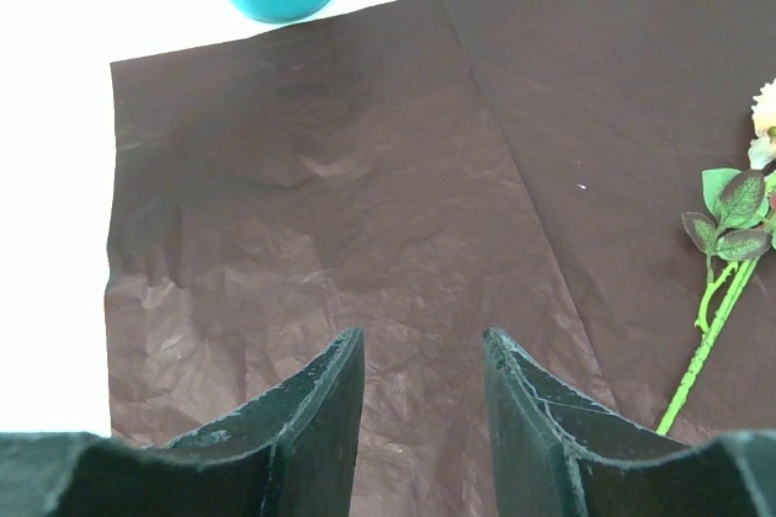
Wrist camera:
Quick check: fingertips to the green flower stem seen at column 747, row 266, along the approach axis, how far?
11.6 cm forward.
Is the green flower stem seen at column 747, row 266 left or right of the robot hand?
Right for the green flower stem seen at column 747, row 266.
